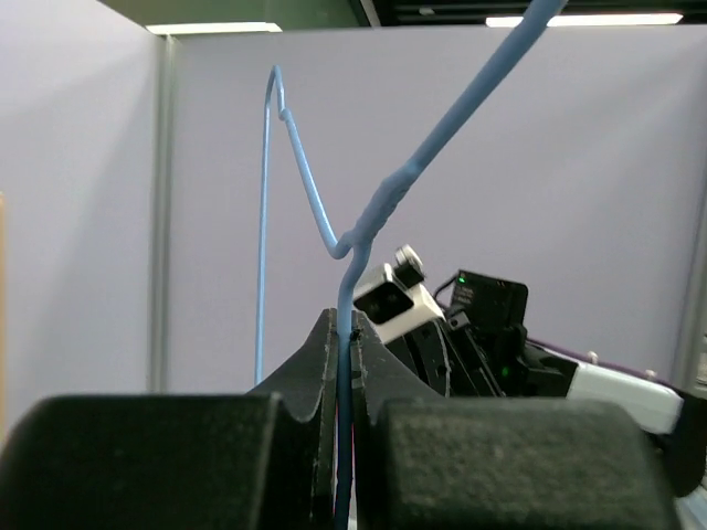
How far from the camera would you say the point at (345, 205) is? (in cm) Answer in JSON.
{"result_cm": 85}
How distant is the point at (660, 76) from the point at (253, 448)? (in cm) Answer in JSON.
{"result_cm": 93}
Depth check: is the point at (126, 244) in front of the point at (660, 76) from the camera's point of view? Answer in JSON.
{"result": false}
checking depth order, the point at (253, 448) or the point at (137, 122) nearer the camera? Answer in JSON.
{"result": "point at (253, 448)"}
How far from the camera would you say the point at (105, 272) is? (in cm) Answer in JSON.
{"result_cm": 82}
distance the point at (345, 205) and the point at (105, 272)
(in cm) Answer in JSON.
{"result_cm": 48}
